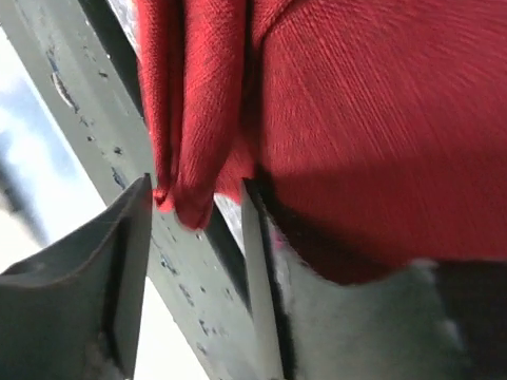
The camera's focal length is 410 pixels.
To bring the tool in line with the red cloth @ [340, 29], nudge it right.
